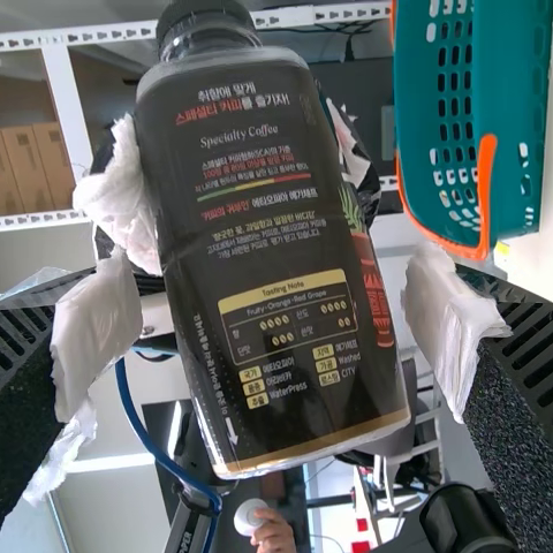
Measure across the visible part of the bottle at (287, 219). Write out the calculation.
Physical size ≈ 6.1 cm
Edges: (160, 253), (356, 202)
Size in pixels = √((356 − 160)² + (253 − 202)²) = 203 px
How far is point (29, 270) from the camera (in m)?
2.43
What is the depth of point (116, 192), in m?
0.14
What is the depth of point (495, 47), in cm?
39.2
